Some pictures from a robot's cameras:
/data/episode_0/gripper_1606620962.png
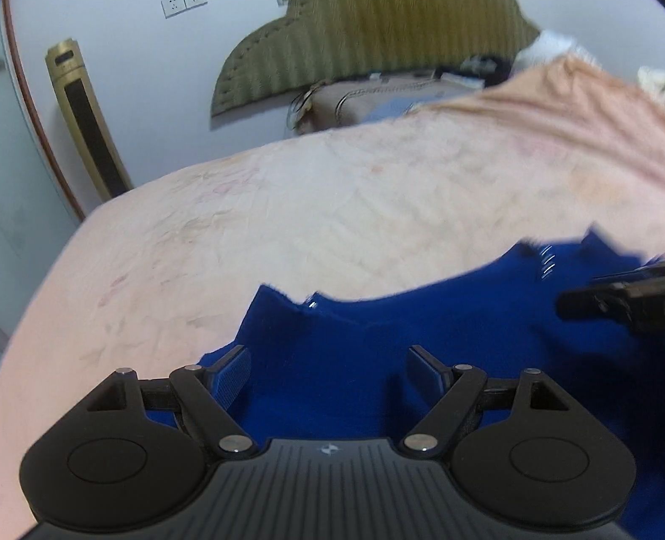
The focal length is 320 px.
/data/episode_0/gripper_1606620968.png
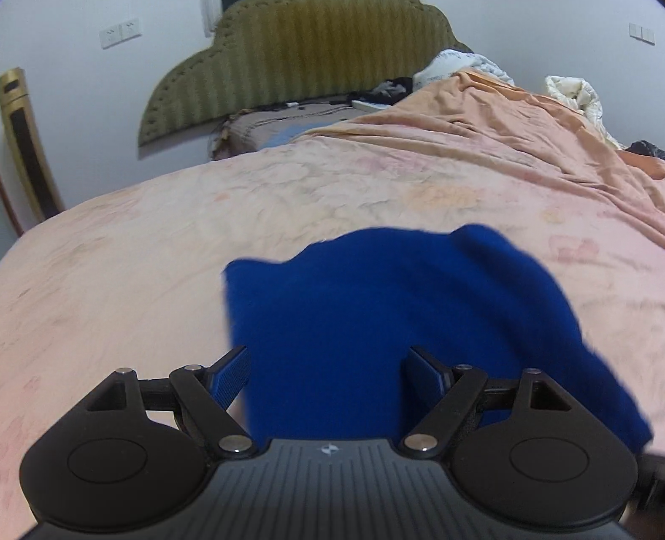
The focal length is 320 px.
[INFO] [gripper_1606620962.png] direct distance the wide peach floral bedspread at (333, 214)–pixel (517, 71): 73.3 cm
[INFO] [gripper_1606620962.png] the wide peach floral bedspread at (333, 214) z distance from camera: 32.5 cm
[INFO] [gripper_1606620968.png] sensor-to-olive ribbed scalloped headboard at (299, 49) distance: 115.6 cm
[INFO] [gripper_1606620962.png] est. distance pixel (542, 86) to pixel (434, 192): 53.8 cm
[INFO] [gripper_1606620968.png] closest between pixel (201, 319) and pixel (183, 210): pixel (201, 319)
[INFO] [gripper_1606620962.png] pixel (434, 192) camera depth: 32.9 cm
